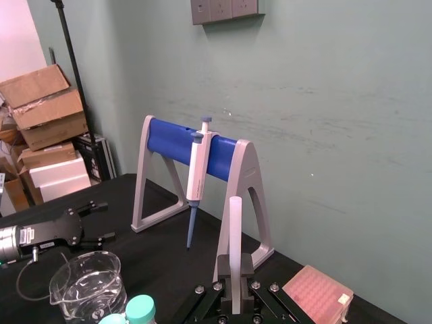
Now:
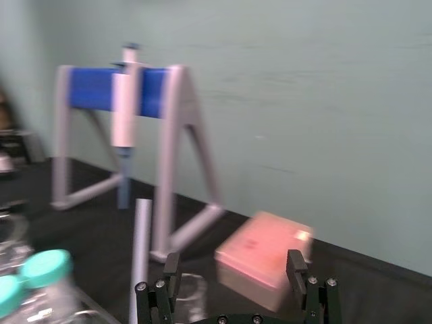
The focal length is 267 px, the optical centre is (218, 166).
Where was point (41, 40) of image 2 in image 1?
[121, 63]
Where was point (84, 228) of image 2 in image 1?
[154, 253]
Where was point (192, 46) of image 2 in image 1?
[254, 84]
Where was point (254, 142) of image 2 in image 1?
[307, 178]
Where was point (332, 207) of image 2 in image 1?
[382, 252]
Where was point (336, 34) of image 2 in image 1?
[400, 90]
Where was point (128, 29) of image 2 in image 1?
[196, 62]
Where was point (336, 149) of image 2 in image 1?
[391, 198]
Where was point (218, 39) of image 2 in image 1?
[279, 81]
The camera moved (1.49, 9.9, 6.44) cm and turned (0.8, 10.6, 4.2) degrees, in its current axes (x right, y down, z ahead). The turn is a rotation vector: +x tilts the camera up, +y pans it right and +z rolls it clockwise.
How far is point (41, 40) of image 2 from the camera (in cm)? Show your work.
In image 1: (121, 63)
Lens distortion: small
Without the rotation = (121, 63) rotated by (-0.8, -10.6, -4.2) degrees = (53, 68)
Shift in y = 68 - 40 = 28 px
Pixels from centre = 68 - 166 = -98 px
Depth = (focal length * move down - pixels from centre * move ahead) / shift = (267 * 9.9 - (-98) * 6.44) / 28 = (2643.3 - (-631.12)) / 28 = 3274.42 / 28 = 116.9 cm
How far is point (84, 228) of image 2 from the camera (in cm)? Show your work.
In image 1: (154, 253)
Lens distortion: small
Without the rotation = (154, 253) rotated by (-0.8, -10.6, -4.2) degrees = (106, 269)
Shift in y = 269 - 228 = 41 px
Pixels from centre = 269 - 166 = 103 px
Depth = (focal length * move down - pixels from centre * move ahead) / shift = (267 * 9.9 - 103 * 6.44) / 41 = (2643.3 - 663.32) / 41 = 1979.98 / 41 = 48.3 cm
